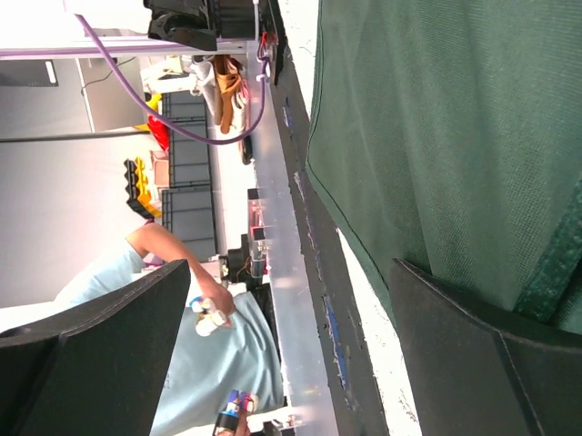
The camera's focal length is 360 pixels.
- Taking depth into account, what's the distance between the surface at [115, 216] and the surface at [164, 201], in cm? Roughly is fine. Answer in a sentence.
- From the surface at [115, 216] to the surface at [164, 201] it is 44 centimetres.
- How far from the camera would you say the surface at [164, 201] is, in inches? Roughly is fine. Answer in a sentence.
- In this image, the depth of the surface at [164, 201] is roughly 99 inches.
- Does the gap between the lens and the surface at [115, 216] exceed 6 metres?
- No.
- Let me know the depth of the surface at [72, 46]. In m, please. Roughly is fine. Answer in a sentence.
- From the lens, the surface at [72, 46] is about 0.64 metres away.
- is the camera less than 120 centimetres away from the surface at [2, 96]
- No.
